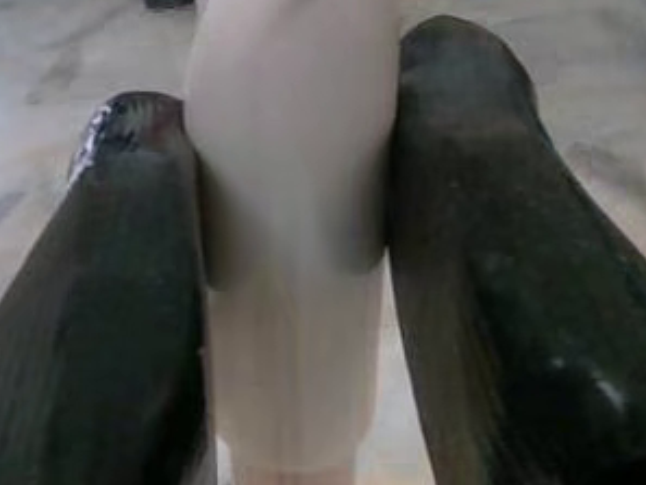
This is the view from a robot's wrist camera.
Input: Seen from the camera, which is farther off, point column 364, row 394 or point column 303, row 68?
Output: Point column 364, row 394
Input: Is the separation between point column 266, row 222 and the camera under 1.4 inches?
Output: No
Input: Need to know the nearer one: point column 327, row 144 or point column 320, row 477.
Output: Point column 327, row 144
Input: How far from point column 320, row 477 is point column 303, row 68?
Output: Approx. 2.7 inches
Input: For this image, determine the depth of point column 235, row 303.
Output: Approx. 3.8 inches
Input: Range to point column 270, row 405?
Output: Approx. 4.3 inches
